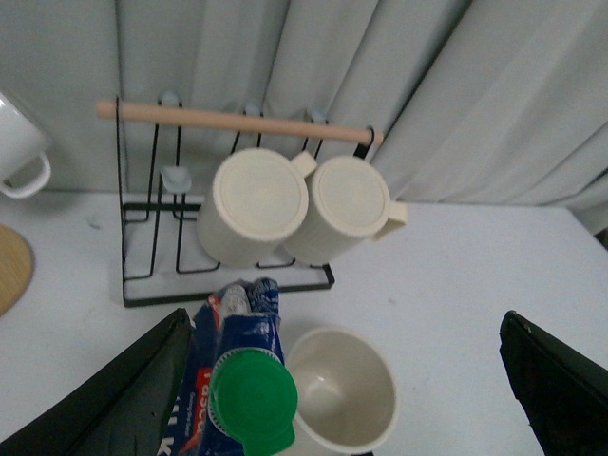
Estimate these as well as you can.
Q: quick one: gripper goes right, does it move away from the small white enamel mug seen at (19, 142)?
A: yes
Q: Measured against the cup seen at (343, 385), does the small white enamel mug seen at (19, 142) sit left or right in the frame?
A: left
Q: Against the cup seen at (343, 385), is the small white enamel mug seen at (19, 142) down or up in the picture?
A: up
